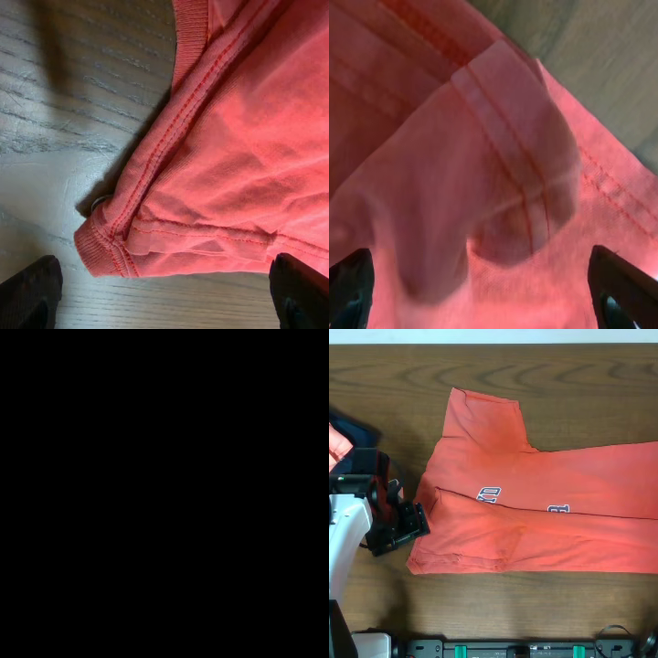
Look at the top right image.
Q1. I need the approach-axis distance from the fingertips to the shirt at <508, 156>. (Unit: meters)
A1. 0.014

